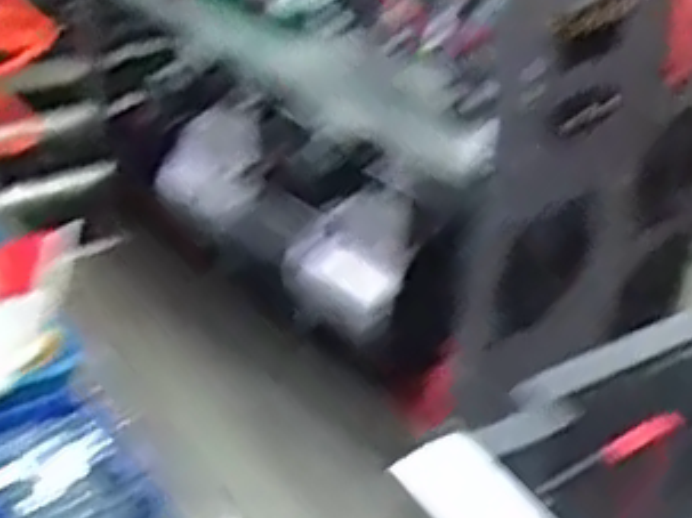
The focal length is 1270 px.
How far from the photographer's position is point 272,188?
3.782 feet

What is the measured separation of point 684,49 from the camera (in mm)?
932

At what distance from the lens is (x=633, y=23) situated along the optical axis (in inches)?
34.85

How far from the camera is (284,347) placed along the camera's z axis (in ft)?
5.035

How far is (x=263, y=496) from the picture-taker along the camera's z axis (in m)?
1.498

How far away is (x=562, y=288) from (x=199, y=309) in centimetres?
61.6

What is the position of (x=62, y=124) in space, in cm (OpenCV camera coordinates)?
(-33.7, -16.3, 155.5)

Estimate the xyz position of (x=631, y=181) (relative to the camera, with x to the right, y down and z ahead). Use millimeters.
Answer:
(230, -63, 1006)

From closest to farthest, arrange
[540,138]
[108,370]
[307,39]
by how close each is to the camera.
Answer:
1. [540,138]
2. [307,39]
3. [108,370]

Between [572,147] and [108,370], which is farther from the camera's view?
[108,370]

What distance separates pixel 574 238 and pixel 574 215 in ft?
0.066

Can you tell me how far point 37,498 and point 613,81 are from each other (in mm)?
511

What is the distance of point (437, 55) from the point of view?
997mm

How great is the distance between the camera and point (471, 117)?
3.040 feet

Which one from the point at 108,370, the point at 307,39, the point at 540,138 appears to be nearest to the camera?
the point at 540,138

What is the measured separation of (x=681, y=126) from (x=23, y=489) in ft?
1.923

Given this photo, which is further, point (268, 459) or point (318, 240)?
point (268, 459)

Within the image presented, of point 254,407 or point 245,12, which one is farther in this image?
point 254,407

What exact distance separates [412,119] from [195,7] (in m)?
0.301

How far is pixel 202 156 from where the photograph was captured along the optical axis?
1193 mm

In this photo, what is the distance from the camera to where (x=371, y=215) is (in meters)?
1.057

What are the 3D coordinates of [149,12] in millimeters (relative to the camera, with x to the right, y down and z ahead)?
(-184, -233, 1210)

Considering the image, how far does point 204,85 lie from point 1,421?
373mm
